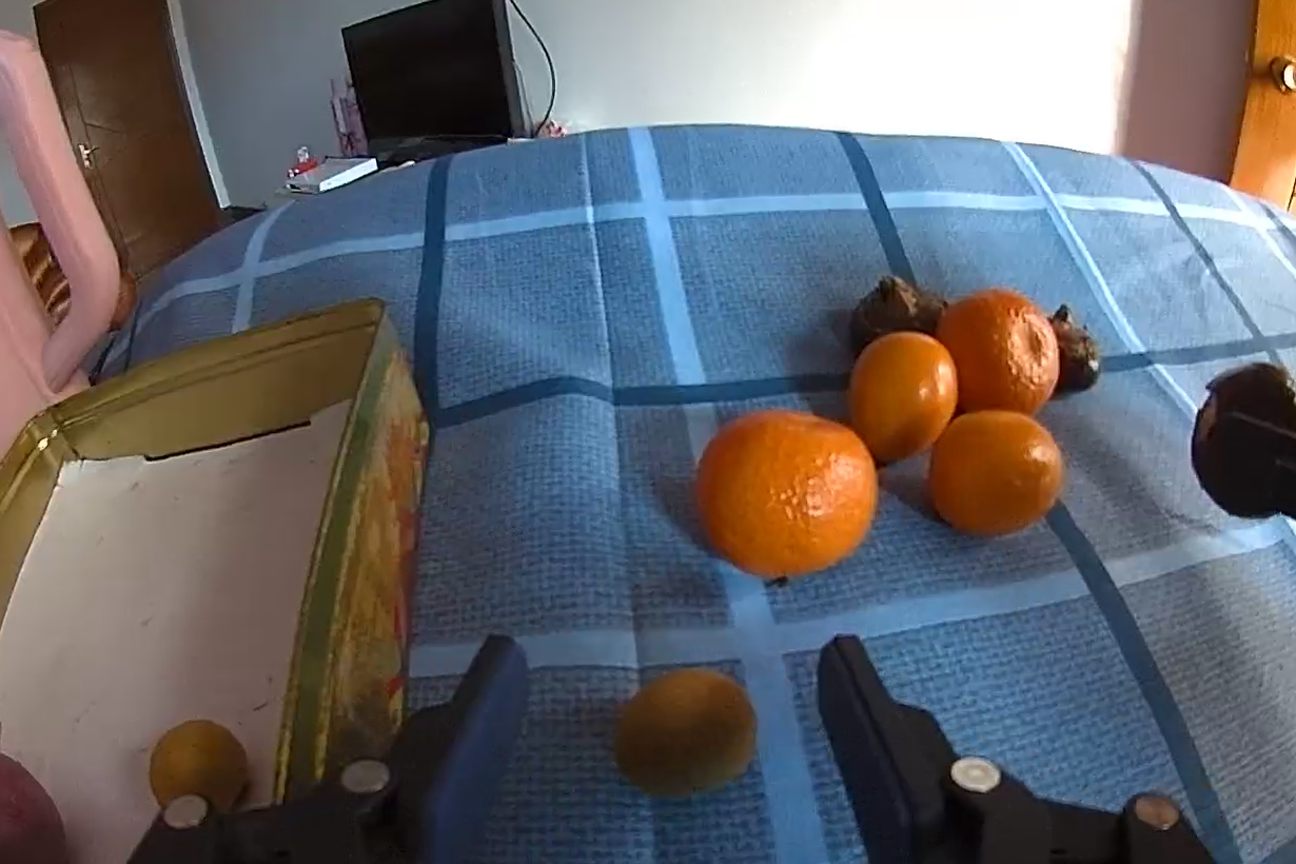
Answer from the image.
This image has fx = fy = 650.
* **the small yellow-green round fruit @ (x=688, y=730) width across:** 2.8 centimetres
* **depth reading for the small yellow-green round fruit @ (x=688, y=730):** 11.9 centimetres
